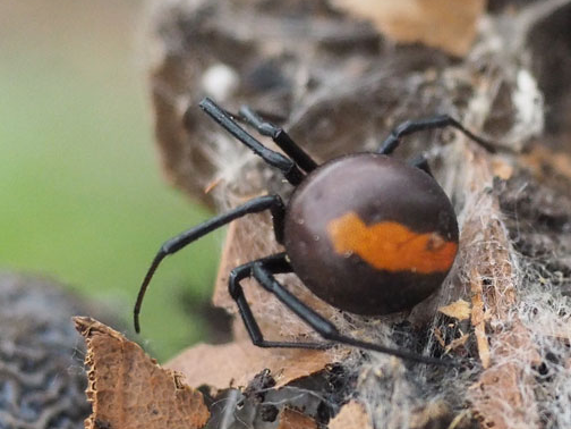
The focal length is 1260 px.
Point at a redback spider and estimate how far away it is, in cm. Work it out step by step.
Pixel: (341, 230)
Endpoints: (158, 251), (457, 230)
Apparent span = sqrt((457 - 158)**2 + (251 - 230)**2) = 300 px
Physical span ~ 2.1 cm
Depth = focal length * physical span / apparent span = 1260 * 2.1 / 300 = 8.8 cm
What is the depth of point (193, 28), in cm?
11.5
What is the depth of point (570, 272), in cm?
9.3
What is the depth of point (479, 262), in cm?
8.9
